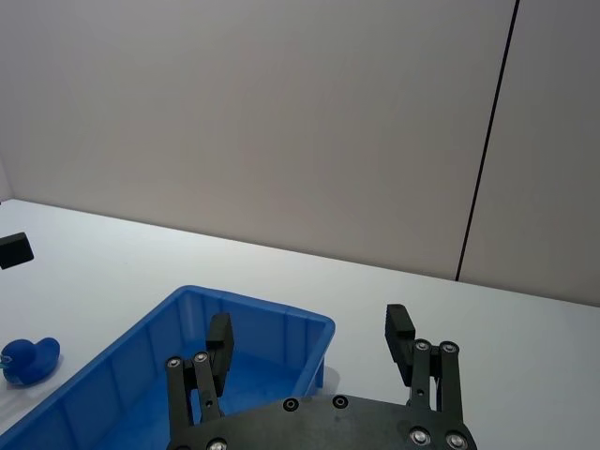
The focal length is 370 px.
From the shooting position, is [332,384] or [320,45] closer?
[332,384]

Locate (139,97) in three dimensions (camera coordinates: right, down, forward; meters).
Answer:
(-0.278, -0.225, 0.643)

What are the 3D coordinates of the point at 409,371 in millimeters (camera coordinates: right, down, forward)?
(43, 56, 141)

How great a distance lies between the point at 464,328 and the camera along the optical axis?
1.501 feet

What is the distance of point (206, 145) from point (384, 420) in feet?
1.945

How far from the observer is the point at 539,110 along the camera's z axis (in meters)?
0.446

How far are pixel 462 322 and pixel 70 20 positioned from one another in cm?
78.8

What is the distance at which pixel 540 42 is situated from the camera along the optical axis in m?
0.424

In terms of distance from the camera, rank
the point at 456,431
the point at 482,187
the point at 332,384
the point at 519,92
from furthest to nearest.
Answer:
1. the point at 482,187
2. the point at 519,92
3. the point at 332,384
4. the point at 456,431

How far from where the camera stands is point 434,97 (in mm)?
484

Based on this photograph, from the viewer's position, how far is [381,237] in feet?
1.912

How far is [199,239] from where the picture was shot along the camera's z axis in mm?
677

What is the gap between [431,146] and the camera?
0.507 m

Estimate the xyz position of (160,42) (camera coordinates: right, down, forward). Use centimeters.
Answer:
(-22.2, -29.6, 59.2)

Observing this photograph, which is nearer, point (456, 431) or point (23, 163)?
point (456, 431)

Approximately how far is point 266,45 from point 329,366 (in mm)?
444

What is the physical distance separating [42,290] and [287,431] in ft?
1.823

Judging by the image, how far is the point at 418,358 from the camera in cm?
13.9

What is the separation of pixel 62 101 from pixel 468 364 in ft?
2.666

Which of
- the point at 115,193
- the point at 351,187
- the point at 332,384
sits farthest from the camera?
the point at 115,193

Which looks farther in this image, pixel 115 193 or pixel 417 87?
pixel 115 193

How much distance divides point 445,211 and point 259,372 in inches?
13.44

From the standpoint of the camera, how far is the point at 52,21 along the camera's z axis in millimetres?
648
